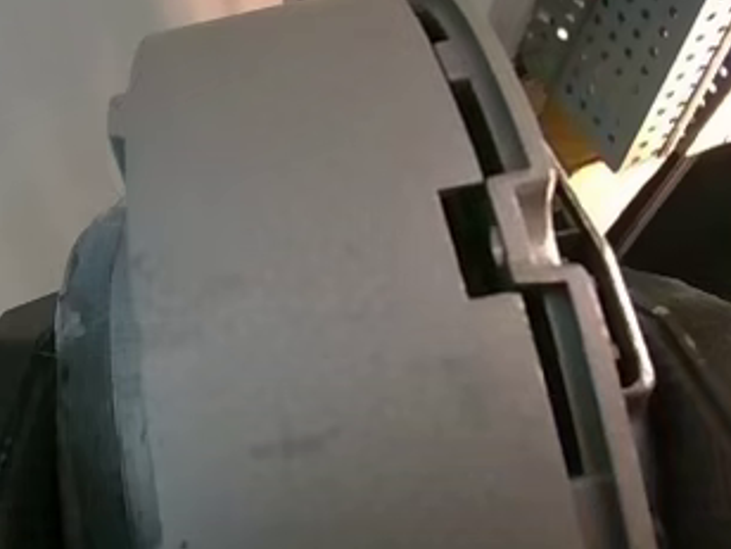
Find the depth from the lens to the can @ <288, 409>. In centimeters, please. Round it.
7 cm
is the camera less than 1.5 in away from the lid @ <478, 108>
no
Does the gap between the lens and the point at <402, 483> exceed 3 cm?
yes
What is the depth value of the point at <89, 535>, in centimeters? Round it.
7 cm
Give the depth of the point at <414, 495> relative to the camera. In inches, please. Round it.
3 in
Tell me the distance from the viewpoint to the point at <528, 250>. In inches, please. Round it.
3 in
